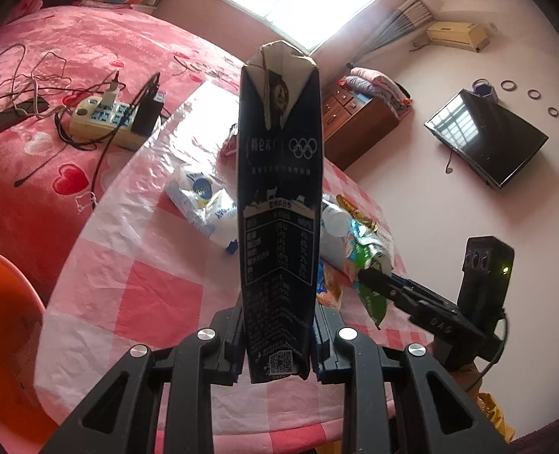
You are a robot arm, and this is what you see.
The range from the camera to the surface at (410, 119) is 1413 mm.
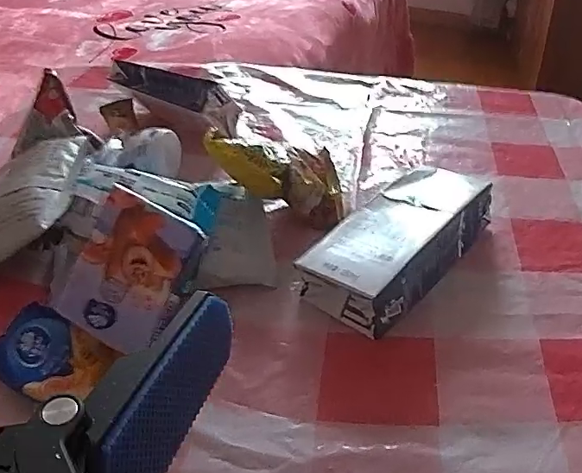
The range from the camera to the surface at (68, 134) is 347 mm.
